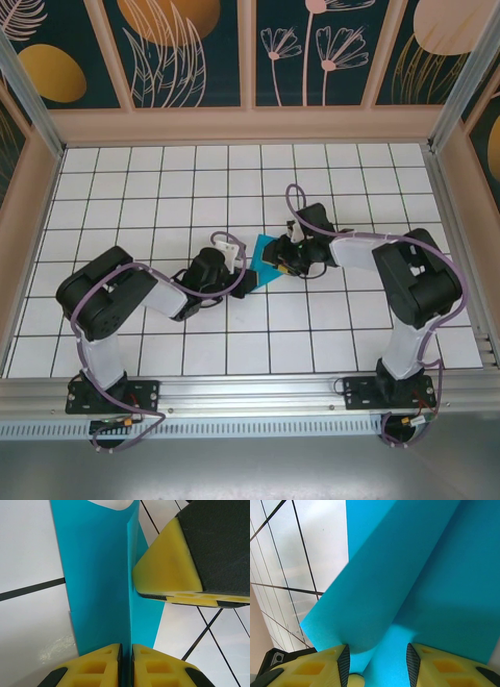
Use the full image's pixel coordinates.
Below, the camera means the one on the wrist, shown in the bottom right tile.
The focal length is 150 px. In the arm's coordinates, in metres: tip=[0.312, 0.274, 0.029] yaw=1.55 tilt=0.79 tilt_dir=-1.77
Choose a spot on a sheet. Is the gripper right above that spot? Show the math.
Sheet: pixel (414, 577)
Spot straight below the gripper: (392, 641)
Error right in the picture ≈ 0.014 m
Error up in the picture ≈ 0.045 m
Picture right, in the arm's axes = (cos(yaw), sin(yaw)) = (cos(1.55), sin(1.55)) = (0.021, 1.000)
Picture up, in the arm's axes = (-sin(yaw), cos(yaw)) = (-1.000, 0.021)
Move = error right × picture right + error up × picture up = 0.014 × (0.021, 1.000) + 0.045 × (-1.000, 0.021) = (-0.045, 0.015) m
New position = tip + move = (0.312, 0.274) + (-0.045, 0.015) = (0.267, 0.289) m
Length of the move = √((-0.045)² + 0.015²) = 0.047 m
Lined up (within 0.02 m)? 0.047 ≥ 0.02, so no
